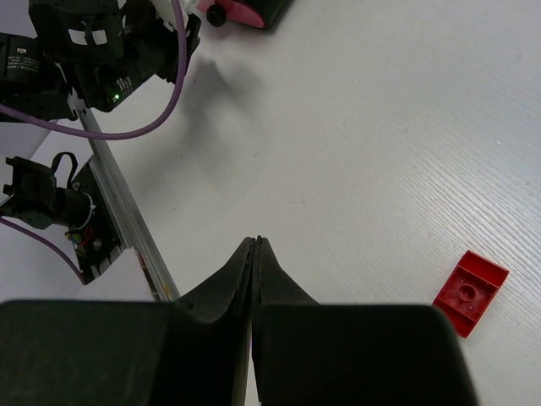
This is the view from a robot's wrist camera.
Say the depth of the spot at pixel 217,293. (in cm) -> 8.4
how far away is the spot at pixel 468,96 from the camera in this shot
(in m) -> 0.323
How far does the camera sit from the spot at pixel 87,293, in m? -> 0.546
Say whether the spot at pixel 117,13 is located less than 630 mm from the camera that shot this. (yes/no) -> yes
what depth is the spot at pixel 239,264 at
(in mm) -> 108
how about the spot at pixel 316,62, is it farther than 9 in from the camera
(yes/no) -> yes
